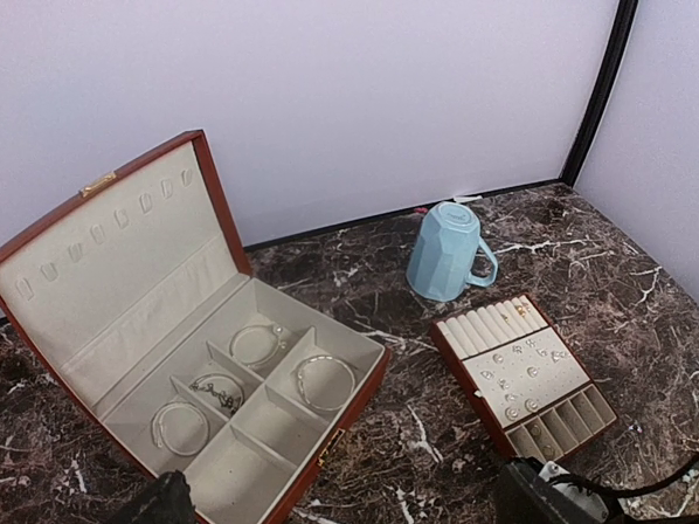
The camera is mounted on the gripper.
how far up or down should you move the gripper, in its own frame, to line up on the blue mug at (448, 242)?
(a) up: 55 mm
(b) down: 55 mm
(b) down: 55 mm
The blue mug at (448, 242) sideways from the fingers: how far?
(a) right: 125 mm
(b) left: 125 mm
(a) right: 125 mm
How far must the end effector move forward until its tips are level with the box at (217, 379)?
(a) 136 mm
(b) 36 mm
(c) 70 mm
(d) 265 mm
(d) 265 mm
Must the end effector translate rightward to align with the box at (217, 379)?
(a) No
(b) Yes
(a) No
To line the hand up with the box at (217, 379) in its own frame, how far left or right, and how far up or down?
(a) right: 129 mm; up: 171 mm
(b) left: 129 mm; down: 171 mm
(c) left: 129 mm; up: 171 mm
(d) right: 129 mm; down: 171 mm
(b) left: 129 mm; down: 171 mm
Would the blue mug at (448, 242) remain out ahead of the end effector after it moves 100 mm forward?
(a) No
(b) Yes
(b) Yes
